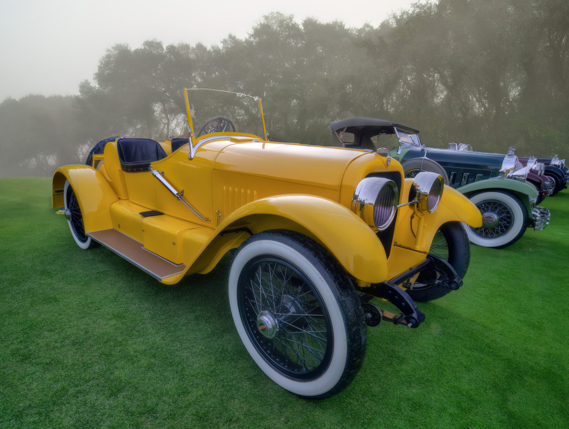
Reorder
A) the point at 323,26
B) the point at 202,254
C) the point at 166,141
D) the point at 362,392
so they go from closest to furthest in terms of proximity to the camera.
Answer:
the point at 362,392, the point at 202,254, the point at 166,141, the point at 323,26

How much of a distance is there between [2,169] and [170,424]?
39.2m

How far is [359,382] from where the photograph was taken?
5.64 feet

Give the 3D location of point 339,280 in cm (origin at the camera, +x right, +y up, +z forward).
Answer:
(25, -31, 137)

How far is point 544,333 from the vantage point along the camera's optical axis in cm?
229

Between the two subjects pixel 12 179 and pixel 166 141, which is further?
pixel 12 179

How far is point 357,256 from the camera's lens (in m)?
1.33

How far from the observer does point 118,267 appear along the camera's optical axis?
9.97 feet

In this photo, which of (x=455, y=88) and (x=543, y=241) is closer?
(x=543, y=241)

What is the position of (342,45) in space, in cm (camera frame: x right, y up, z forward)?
(443, 1289, 2273)

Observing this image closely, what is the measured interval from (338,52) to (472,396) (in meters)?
24.9

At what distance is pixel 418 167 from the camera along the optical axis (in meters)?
5.09

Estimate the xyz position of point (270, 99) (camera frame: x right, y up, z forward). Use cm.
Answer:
(-101, 819, 2099)

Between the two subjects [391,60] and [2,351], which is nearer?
[2,351]

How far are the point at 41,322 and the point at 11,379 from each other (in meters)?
0.58

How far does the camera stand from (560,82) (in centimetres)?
1492

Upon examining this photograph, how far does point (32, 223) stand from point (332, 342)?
522 cm

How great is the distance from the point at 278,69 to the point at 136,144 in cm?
2211

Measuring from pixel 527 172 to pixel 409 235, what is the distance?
4123 millimetres

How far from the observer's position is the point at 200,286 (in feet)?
8.89

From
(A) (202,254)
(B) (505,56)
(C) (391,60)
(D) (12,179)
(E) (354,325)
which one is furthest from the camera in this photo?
(C) (391,60)

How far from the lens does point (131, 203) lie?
3177mm

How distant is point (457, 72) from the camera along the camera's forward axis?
1556 cm
